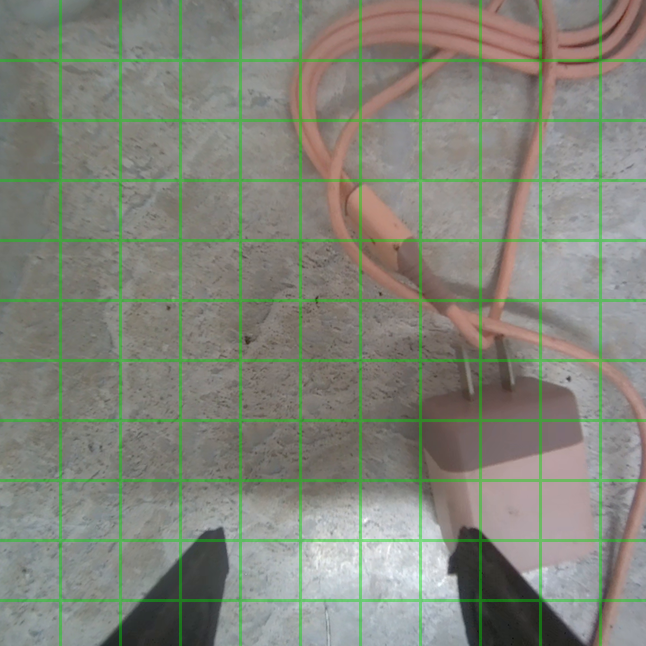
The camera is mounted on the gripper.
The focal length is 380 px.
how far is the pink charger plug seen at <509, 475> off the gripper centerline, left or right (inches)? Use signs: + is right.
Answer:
+1.9
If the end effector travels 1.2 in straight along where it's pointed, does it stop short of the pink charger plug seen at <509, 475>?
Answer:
No
